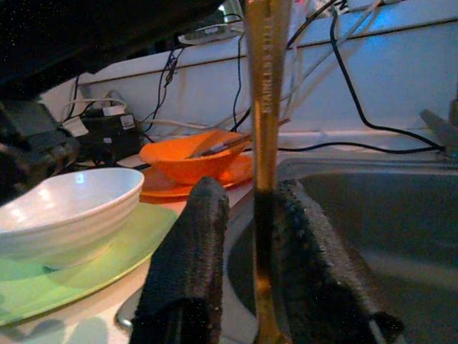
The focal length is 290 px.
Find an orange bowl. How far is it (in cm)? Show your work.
Pixel: (197, 168)
Opposite edges: (156, 166), (243, 148)
Span in the image = sqrt((243 - 156)^2 + (166 - 148)^2) = 89 px
Physical span ≈ 13.5 cm
Distance from the camera = focal length * physical span / span in the image = 290 * 13.5 / 89 = 44.0 cm
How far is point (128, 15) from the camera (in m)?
0.073
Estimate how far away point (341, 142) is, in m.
0.537
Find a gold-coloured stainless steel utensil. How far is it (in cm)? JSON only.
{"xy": [268, 16], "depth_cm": 6.4}
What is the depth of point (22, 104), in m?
0.088
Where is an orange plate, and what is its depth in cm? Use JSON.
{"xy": [156, 185], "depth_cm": 47.7}
